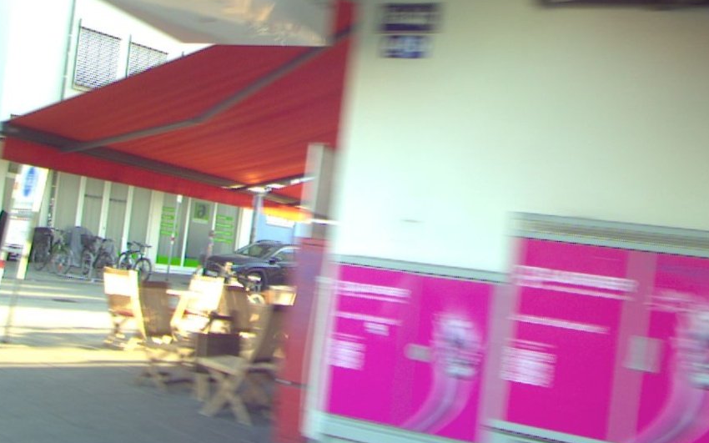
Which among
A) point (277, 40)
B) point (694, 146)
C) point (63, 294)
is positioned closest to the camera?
point (694, 146)

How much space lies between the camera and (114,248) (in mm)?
24667

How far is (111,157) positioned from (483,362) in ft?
16.8

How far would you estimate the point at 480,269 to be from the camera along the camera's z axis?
5326 mm

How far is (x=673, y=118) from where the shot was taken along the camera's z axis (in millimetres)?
4986

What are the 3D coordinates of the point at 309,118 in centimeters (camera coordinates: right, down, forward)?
(-47, -102, 855)

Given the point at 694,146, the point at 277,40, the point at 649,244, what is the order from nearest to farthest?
the point at 649,244, the point at 694,146, the point at 277,40

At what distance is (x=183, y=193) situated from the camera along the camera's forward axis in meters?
10.0

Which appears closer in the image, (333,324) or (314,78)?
(333,324)

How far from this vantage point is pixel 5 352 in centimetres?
865

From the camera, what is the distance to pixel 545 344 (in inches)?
182

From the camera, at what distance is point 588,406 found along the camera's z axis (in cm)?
452

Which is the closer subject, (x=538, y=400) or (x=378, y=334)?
(x=538, y=400)

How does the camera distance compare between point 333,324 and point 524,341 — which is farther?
point 333,324

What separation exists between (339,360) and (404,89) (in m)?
1.80

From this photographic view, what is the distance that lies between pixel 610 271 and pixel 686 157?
942 millimetres

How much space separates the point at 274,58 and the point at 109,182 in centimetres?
275

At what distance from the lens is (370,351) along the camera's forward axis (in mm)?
5133

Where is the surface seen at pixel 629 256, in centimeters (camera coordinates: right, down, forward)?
(148, 19, 451)

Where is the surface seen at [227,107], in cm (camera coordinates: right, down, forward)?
(-111, -95, 713)

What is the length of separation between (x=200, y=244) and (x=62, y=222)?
494cm

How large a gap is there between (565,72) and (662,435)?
217cm

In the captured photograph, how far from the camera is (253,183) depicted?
442 inches
